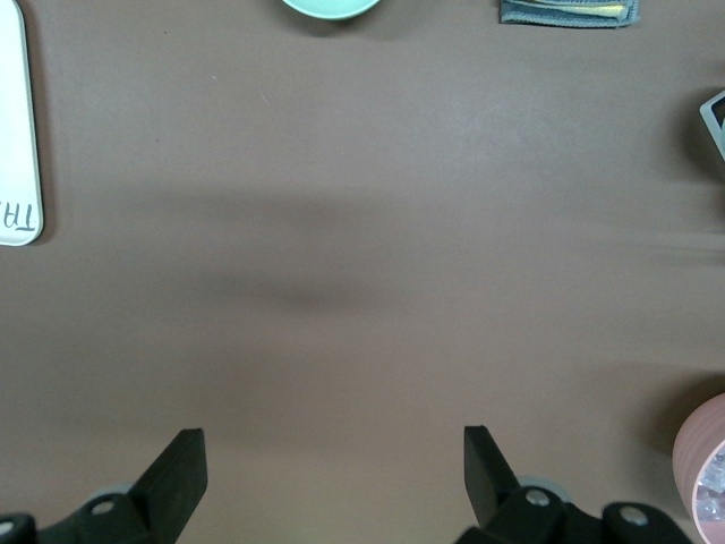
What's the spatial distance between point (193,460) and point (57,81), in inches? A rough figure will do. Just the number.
20
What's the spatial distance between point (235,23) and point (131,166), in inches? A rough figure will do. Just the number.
7
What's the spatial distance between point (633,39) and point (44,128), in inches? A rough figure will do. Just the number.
24
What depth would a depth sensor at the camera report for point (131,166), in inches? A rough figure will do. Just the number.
19
